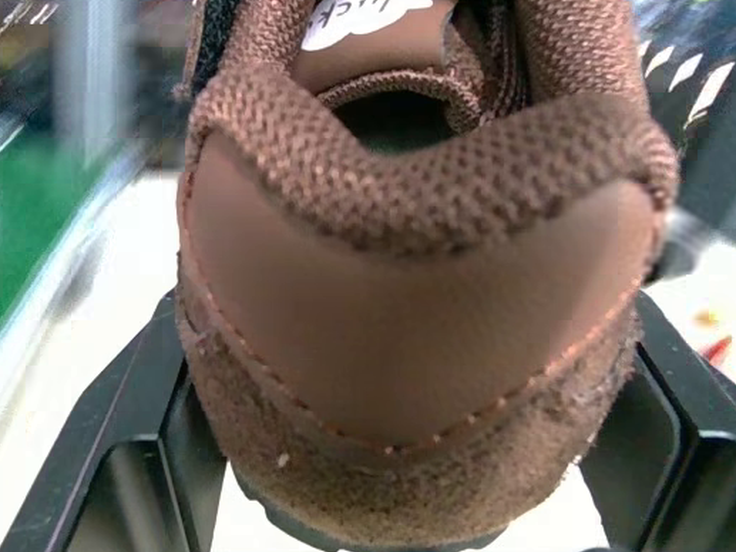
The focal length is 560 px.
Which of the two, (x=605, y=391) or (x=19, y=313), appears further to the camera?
(x=19, y=313)

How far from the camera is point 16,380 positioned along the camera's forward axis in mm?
310

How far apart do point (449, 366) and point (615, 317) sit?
1.9 centimetres

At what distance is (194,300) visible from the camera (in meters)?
0.061

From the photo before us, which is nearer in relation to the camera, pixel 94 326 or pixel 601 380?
pixel 601 380

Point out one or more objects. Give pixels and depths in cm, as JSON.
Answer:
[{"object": "white insole label", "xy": [372, 9], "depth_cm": 8.0}, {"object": "shoe", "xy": [417, 253], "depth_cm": 5.3}]

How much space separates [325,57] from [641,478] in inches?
2.78

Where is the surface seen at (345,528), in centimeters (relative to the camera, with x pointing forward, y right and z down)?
(6.5, -0.3, 2.9)

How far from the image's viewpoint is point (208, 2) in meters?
0.079

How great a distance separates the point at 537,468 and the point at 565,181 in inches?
1.26

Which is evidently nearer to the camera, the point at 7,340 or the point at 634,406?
the point at 634,406

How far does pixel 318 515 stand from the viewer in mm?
65

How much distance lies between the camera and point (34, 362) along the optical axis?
324 mm

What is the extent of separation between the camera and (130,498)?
6.6 centimetres

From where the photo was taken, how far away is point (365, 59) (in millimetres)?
81

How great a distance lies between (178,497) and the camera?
0.224 feet

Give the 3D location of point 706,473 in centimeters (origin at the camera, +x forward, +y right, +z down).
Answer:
(6.6, 3.9, 2.3)
